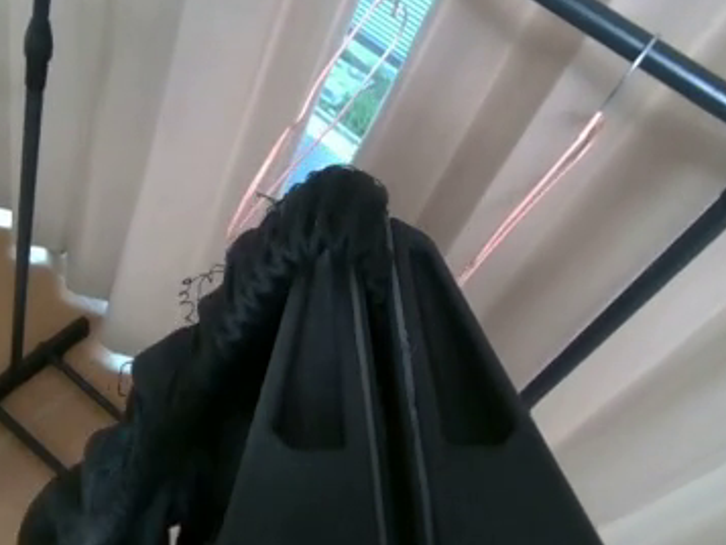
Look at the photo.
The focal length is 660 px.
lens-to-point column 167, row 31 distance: 98.0 cm
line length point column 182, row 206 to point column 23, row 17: 43.5 cm
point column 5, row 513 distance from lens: 120.3 cm
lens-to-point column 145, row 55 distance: 104.2 cm
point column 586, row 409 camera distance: 98.8 cm
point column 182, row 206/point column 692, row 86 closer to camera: point column 692, row 86
